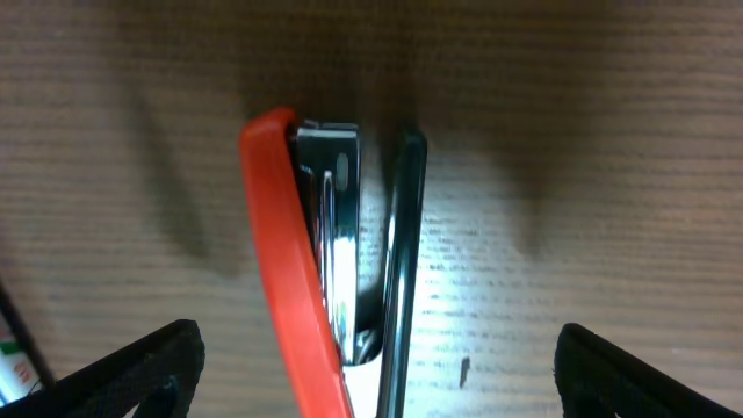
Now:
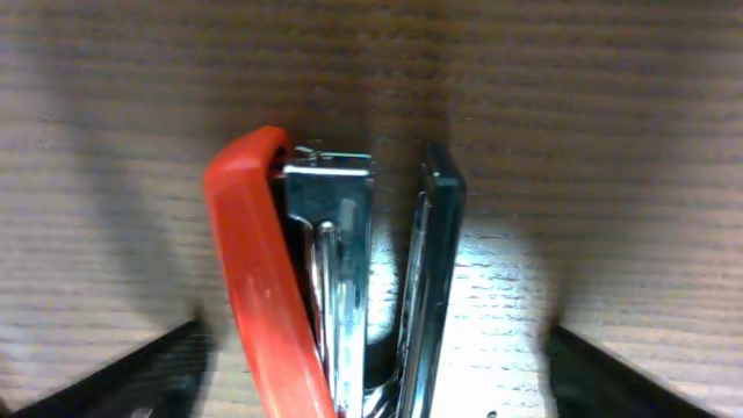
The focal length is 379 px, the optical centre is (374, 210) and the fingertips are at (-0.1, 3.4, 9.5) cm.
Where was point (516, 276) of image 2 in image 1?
[476, 231]
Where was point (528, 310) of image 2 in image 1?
[489, 261]
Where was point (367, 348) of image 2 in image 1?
[358, 299]
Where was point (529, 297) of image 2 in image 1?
[489, 250]
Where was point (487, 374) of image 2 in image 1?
[459, 322]
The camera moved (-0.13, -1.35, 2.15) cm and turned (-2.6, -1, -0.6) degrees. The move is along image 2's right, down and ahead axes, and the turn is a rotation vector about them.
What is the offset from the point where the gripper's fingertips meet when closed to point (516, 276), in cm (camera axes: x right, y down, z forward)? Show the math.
Same point in image 1: (476, 231)
Lens distortion: small
Without the rotation = (476, 231) rotated by (2.6, 1, 0.6) degrees = (483, 215)
Disparity in y = 215 - 276 = -61 px
Pixels from centre = 215 - 210 = 5 px
Depth = (focal length · move down - pixels from centre · move ahead) / disparity = (379 · (-1.35) - 5 · 2.15) / (-61) = (-511.65 - 10.75) / (-61) = -522.4 / (-61) = 8.6 cm
Right of the camera = (x - centre x) · depth / focal length = (516 - 374) · 8.6 / 379 = 3.2 cm
Down from the camera = (y - centre y) · depth / focal length = (276 - 210) · 8.6 / 379 = 1.5 cm
Offset = (right, down, depth) - fingertips = (3.2, 1.5, 8.6) - (-0.1, 3.4, 9.5) = (3.3, -1.9, -0.9) cm
If I closed now, would that point be between the fingertips? no
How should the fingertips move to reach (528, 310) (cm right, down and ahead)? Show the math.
Same point in image 1: (489, 261)
Lens distortion: small
Without the rotation = (489, 261) rotated by (2.6, 1, 0.6) degrees = (495, 245)
Disparity in y = 245 - 310 = -65 px
Pixels from centre = 245 - 210 = 35 px
Depth = (focal length · move down - pixels from centre · move ahead) / disparity = (379 · (-1.35) - 35 · 2.15) / (-65) = (-511.65 - 75.25) / (-65) = -586.9 / (-65) = 9.0 cm
Right of the camera = (x - centre x) · depth / focal length = (528 - 374) · 9.0 / 379 = 3.7 cm
Down from the camera = (y - centre y) · depth / focal length = (310 - 210) · 9.0 / 379 = 2.4 cm
Offset = (right, down, depth) - fingertips = (3.7, 2.4, 9.0) - (-0.1, 3.4, 9.5) = (3.8, -1.0, -0.5) cm
If I closed now, would that point be between the fingertips? maybe
